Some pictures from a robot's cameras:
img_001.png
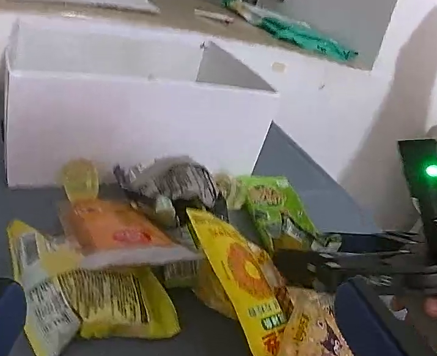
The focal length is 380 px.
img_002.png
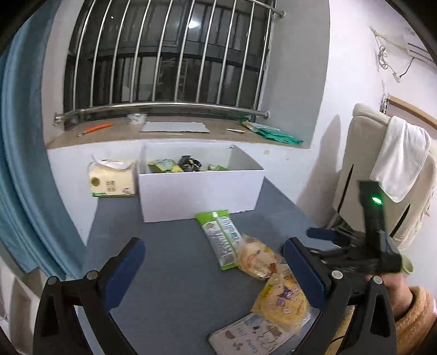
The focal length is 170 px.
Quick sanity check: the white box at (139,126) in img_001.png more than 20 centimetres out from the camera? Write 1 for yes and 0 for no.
1
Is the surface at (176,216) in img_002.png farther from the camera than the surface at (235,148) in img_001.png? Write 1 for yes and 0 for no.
0
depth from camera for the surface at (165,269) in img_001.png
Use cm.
27.4
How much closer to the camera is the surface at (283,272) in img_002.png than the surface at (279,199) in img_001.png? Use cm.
17.8
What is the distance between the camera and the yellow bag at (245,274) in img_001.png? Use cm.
25.1
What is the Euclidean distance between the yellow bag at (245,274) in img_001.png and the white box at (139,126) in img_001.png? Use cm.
17.9
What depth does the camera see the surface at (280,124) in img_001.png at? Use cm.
78.9
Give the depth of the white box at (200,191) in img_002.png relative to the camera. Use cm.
35.0
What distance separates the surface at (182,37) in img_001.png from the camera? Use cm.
52.4
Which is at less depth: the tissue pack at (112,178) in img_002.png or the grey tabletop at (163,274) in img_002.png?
grey tabletop
